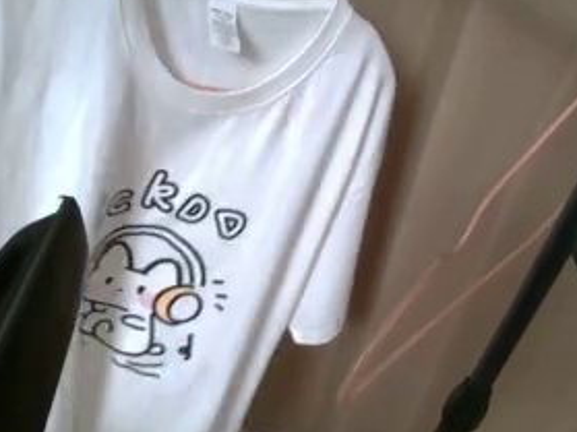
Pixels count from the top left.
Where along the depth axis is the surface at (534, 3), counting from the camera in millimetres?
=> Approximately 716 mm
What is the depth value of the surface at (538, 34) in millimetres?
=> Approximately 730 mm
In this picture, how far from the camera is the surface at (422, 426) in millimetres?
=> Approximately 1154 mm
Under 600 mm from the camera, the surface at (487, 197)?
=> No
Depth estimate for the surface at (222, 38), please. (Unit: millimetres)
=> Approximately 616 mm
